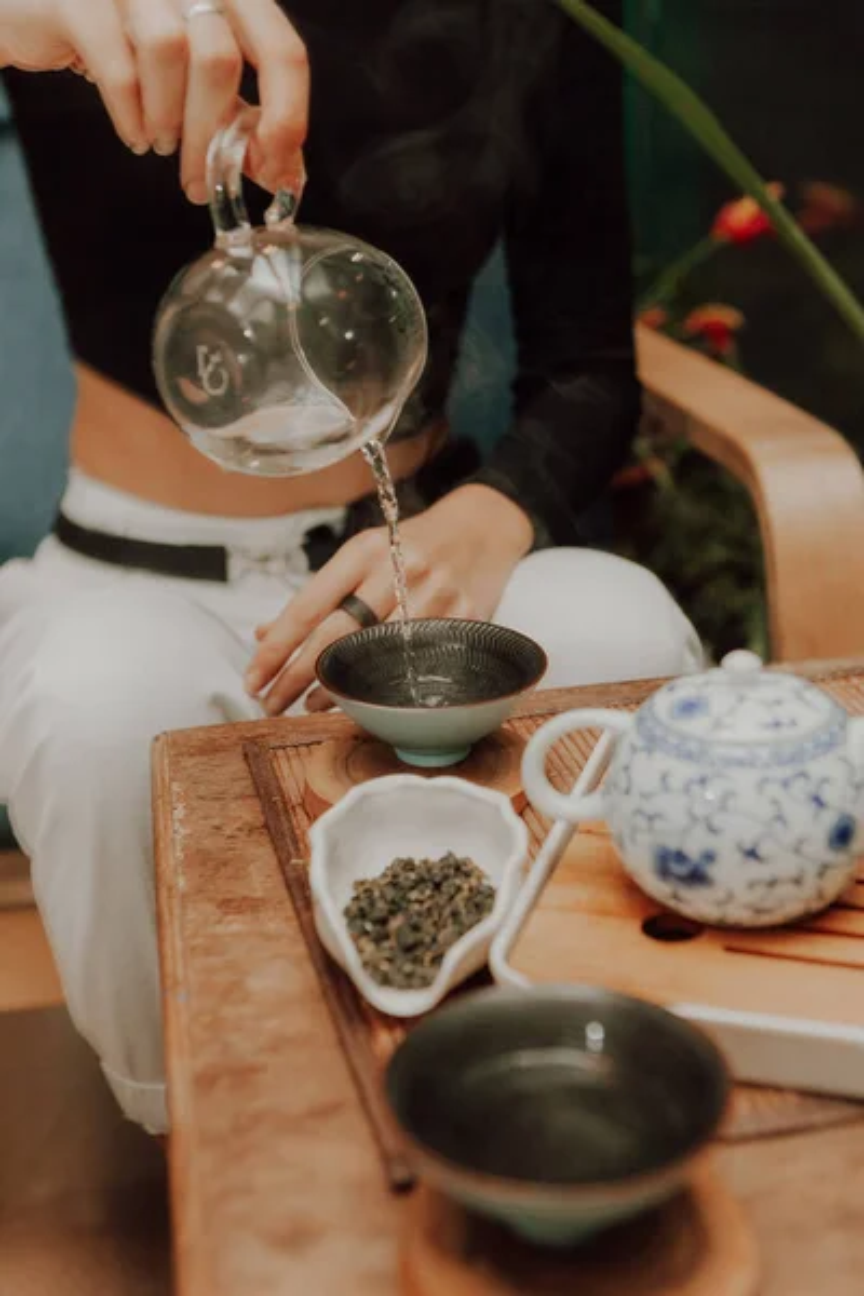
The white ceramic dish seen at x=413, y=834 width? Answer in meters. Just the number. 0.075
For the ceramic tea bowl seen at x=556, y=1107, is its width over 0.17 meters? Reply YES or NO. NO
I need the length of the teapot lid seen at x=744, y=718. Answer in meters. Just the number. 0.063
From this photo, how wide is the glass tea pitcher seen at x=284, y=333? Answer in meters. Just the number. 0.097
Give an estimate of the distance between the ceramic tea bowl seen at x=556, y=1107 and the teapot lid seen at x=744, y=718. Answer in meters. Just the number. 0.143
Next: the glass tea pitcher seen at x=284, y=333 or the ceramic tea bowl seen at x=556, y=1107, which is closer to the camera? ceramic tea bowl
